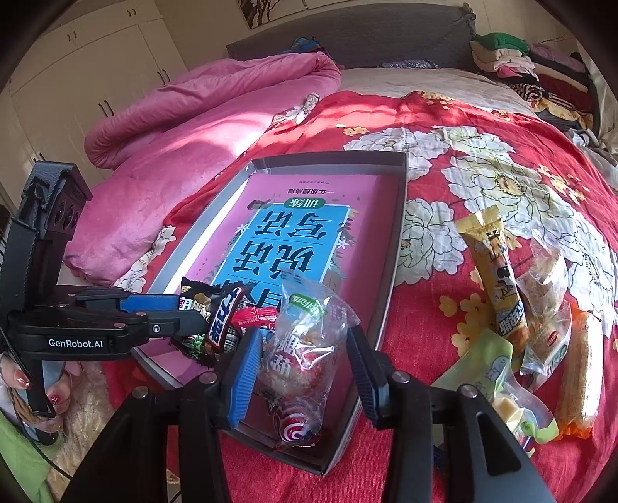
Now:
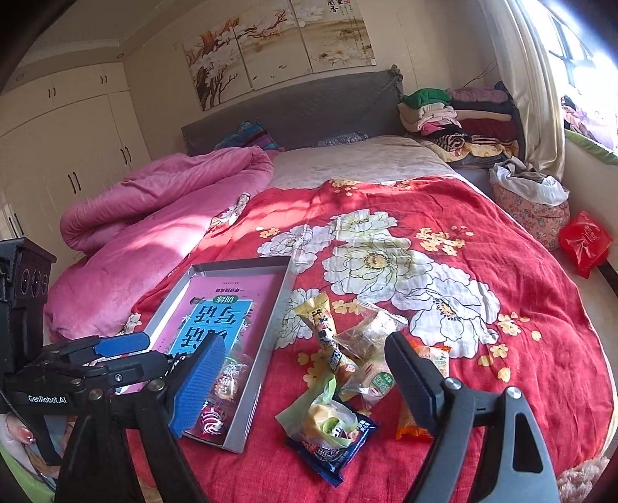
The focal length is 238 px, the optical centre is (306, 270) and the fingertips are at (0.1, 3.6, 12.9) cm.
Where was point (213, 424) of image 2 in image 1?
[299, 425]
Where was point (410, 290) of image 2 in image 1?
[561, 234]
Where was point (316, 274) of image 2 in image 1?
[438, 184]
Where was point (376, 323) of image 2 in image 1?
[558, 269]
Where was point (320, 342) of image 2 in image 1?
[498, 284]
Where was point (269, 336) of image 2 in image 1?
[399, 262]
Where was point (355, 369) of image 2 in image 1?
[529, 334]
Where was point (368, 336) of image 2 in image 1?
[555, 287]
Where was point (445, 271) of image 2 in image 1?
[583, 222]
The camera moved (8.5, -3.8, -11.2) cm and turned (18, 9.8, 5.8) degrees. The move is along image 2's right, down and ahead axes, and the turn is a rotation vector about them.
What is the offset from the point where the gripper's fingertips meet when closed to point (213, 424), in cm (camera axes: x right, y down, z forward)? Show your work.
In image 1: (299, 425)
Lens distortion: too large to triangulate
Depth by eye ≈ 19.1 cm
Right of the camera ≈ -9.5 cm
Down from the camera ≈ 15.6 cm
Offset = (right, down, depth) - fingertips = (-9.5, 15.6, 19.1) - (0.1, 3.6, 12.9) = (-9.6, 12.0, 6.2) cm
Is that point where the fingertips would close? no
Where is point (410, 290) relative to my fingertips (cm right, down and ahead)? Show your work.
In image 1: (561, 234)
Lens distortion: too large to triangulate
Depth by eye ≈ 28.3 cm
Right of the camera ≈ 13.4 cm
Down from the camera ≈ 2.6 cm
Offset = (right, down, depth) - fingertips = (13.4, 2.6, 28.3) - (0.1, 3.6, 12.9) = (13.3, -1.0, 15.4) cm
Is that point where the fingertips would close? no
